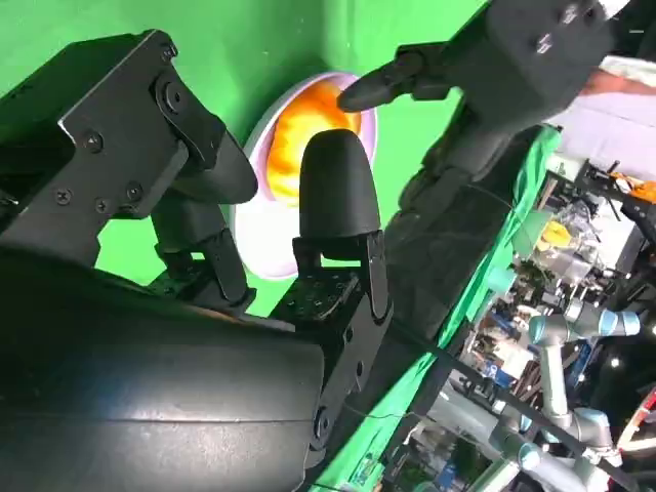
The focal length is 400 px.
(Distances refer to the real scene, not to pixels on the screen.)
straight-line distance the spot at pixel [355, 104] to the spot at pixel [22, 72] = 0.179 meters.
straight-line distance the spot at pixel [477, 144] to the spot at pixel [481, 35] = 0.063 meters.
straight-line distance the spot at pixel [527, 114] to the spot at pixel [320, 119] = 0.150 meters.
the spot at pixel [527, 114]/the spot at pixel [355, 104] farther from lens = The spot at pixel [355, 104].
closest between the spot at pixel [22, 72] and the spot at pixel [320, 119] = The spot at pixel [22, 72].
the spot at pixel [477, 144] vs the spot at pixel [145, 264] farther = The spot at pixel [145, 264].
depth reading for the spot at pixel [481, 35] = 0.186 meters.
